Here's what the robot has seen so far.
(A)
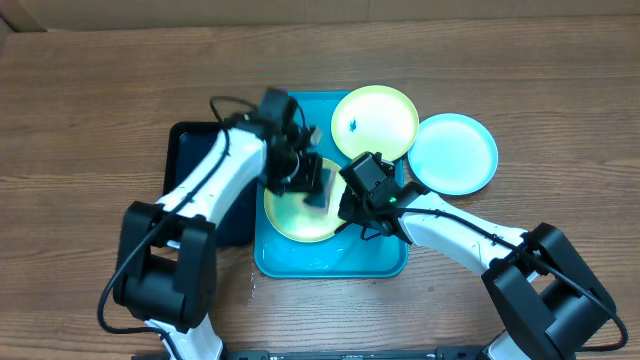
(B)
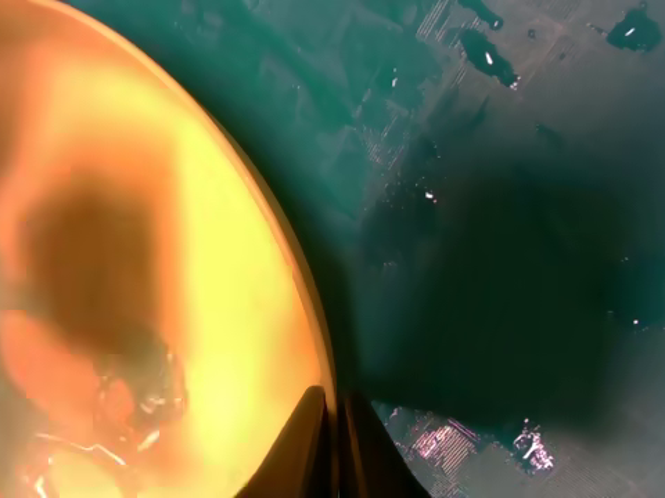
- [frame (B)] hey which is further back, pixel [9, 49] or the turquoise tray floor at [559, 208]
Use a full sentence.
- Of pixel [9, 49] and the turquoise tray floor at [559, 208], the more remote from the camera is pixel [9, 49].
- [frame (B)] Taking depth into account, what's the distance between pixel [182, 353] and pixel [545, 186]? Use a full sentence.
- The Euclidean distance from pixel [182, 353] to pixel [545, 186] measures 9.3 cm.
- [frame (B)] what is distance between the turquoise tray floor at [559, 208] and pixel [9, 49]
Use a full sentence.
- distance from the turquoise tray floor at [559, 208] to pixel [9, 49] is roughly 14.1 cm
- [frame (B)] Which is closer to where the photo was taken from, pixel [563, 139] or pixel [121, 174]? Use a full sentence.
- Comparing pixel [563, 139] with pixel [121, 174], the nearer to the camera is pixel [563, 139].
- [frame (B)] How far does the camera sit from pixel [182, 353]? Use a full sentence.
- The range from the camera to pixel [182, 353] is 11.5 cm.
